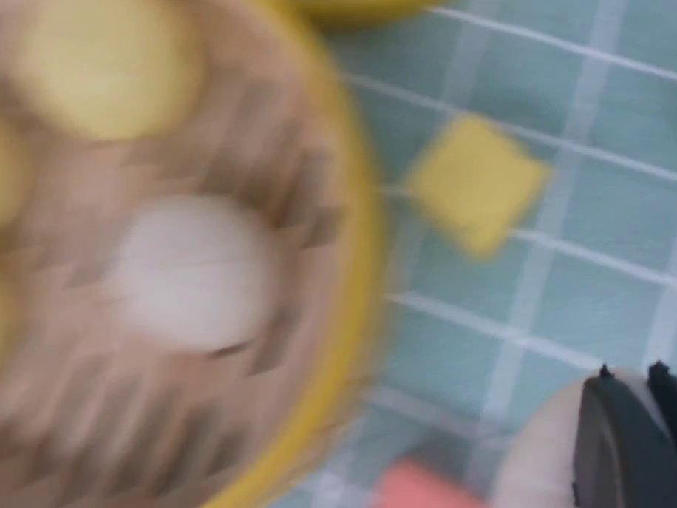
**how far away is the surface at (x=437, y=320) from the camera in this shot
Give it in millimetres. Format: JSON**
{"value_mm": 262}

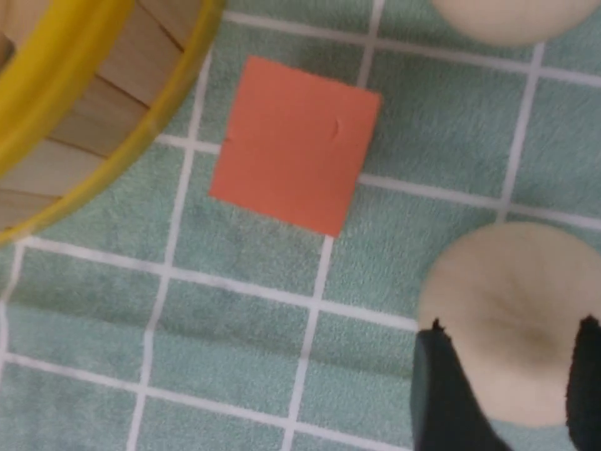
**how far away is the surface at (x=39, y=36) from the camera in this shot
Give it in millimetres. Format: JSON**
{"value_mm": 109}

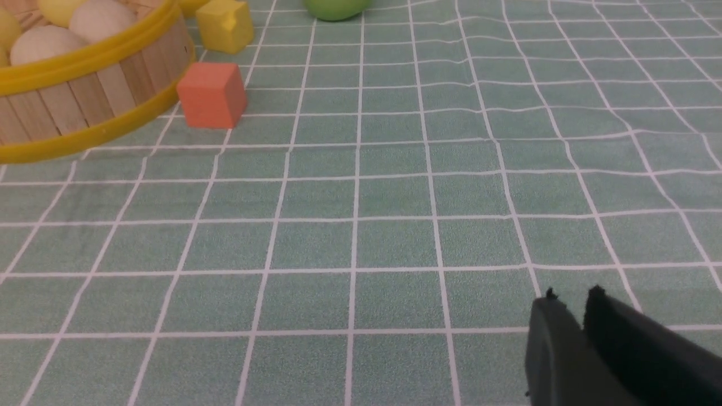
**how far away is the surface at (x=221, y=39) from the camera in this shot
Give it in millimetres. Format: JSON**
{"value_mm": 463}

